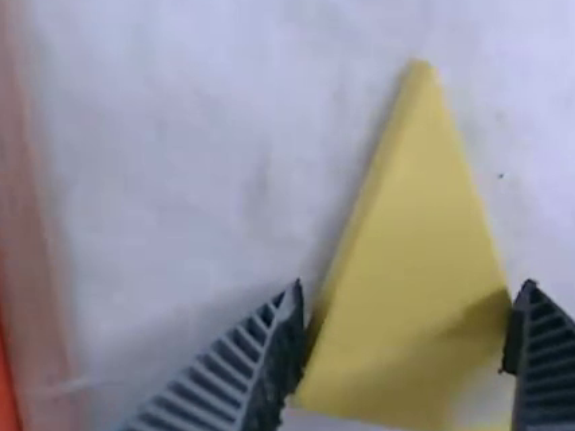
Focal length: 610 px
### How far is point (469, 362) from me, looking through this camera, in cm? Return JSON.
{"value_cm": 11.8}

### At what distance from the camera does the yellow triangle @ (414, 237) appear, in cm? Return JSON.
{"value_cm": 10.9}

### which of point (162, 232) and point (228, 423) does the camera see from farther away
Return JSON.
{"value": "point (162, 232)"}

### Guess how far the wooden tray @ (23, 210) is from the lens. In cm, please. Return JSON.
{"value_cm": 11.0}

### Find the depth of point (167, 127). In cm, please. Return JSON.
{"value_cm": 10.7}

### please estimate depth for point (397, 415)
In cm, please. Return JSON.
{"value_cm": 12.0}

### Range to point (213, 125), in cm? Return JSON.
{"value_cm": 10.7}

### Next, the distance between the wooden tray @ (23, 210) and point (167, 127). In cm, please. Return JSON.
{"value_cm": 2.9}

